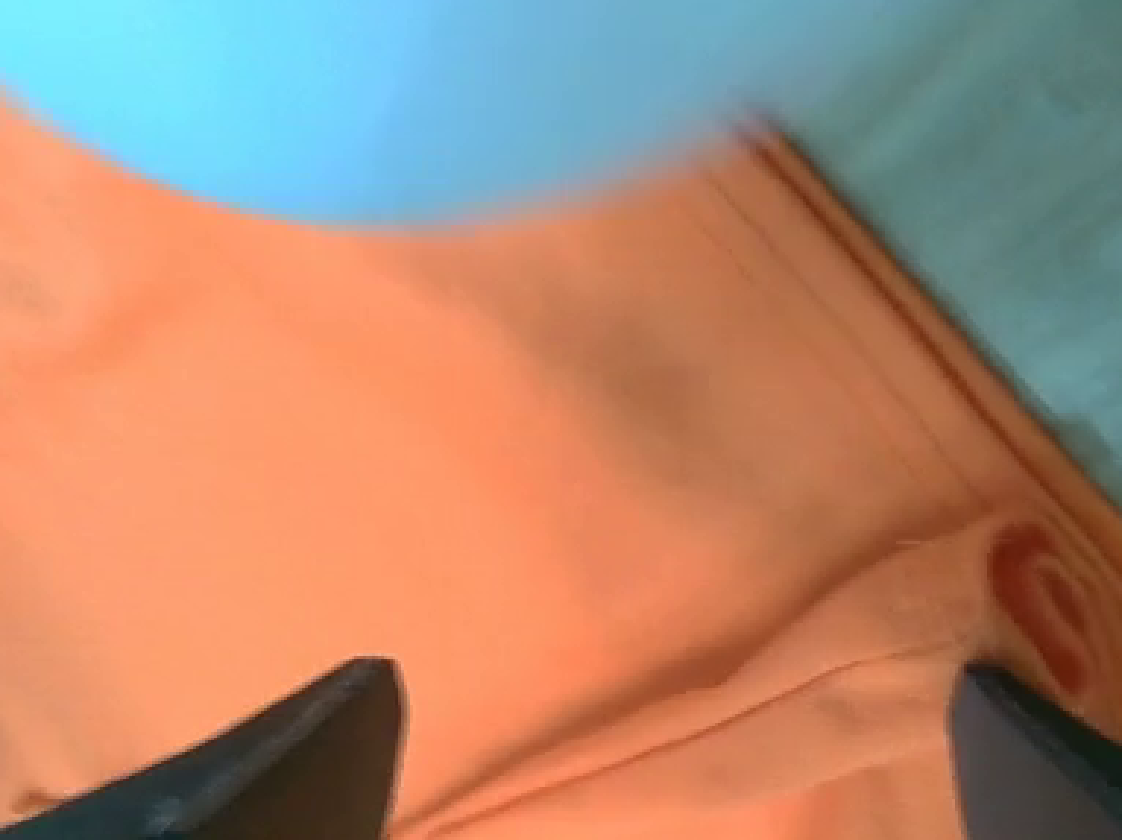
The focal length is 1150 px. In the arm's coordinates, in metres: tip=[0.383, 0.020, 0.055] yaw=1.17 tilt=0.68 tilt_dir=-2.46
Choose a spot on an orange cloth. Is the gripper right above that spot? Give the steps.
Orange cloth: pixel (675, 507)
Spot straight below the gripper: (817, 559)
Error right in the picture ≈ -0.027 m
Error up in the picture ≈ -0.001 m
Picture right, in the arm's axes = (cos(yaw), sin(yaw)) = (cos(1.17), sin(1.17)) = (0.390, 0.921)
Picture up, in the arm's axes = (-sin(yaw), cos(yaw)) = (-0.921, 0.390)
Move = error right * picture right + error up * picture up = -0.027 * (0.390, 0.921) + (-0.001) * (-0.921, 0.390) = (-0.010, -0.025) m
New position = tip + move = (0.383, 0.020) + (-0.010, -0.025) = (0.373, -0.005) m
Distance to move = sqrt((-0.010)^2 + (-0.025)^2) = 0.027 m
Lined up (within 0.02 m)? 0.027 >= 0.02, so no
